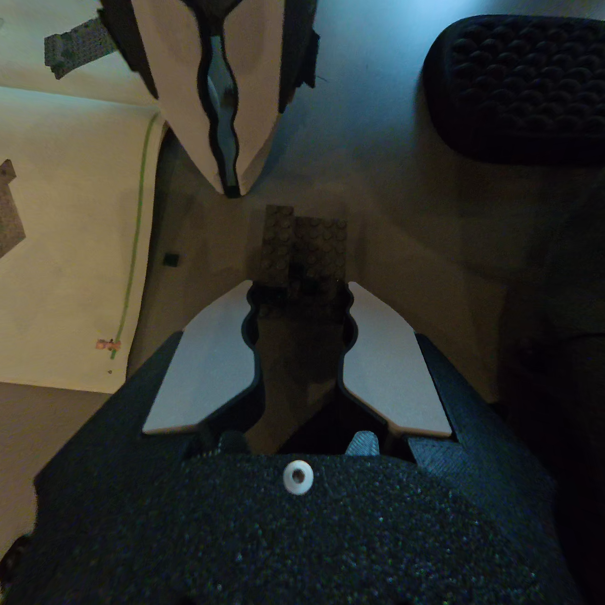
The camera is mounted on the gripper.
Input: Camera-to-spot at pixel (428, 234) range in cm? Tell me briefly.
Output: Maybe 18.2 centimeters.
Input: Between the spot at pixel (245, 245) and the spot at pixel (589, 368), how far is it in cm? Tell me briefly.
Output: 19.5 centimeters or so.
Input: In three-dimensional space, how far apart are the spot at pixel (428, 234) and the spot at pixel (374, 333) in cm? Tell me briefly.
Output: 12.5 centimeters or so.
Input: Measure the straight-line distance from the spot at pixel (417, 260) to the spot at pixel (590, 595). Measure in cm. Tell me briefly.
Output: It's about 19.9 centimeters.
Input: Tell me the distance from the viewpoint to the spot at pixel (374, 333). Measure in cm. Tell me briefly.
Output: I'd say 9.2 centimeters.
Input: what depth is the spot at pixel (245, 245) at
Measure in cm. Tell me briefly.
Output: The spot at pixel (245, 245) sits about 17.1 centimeters away.
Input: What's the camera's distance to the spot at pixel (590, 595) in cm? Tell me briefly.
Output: Roughly 13.1 centimeters from the viewpoint.
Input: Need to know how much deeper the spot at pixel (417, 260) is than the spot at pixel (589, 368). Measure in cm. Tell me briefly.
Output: 5.7 centimeters.
